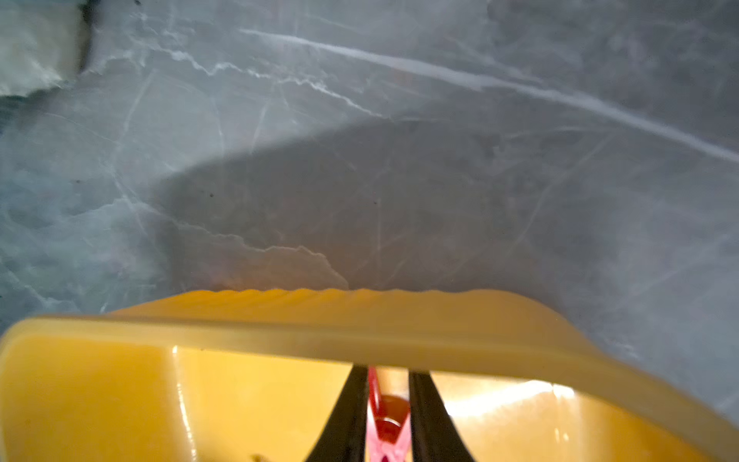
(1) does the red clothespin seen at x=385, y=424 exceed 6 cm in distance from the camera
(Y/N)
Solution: Y
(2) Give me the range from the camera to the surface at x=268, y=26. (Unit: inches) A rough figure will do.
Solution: 5
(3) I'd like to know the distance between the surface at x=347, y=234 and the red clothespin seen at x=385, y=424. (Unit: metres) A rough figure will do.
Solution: 0.09
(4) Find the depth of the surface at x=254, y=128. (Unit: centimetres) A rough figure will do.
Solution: 13
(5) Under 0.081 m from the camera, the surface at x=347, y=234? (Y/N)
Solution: N
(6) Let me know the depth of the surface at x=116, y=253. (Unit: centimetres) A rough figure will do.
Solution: 17
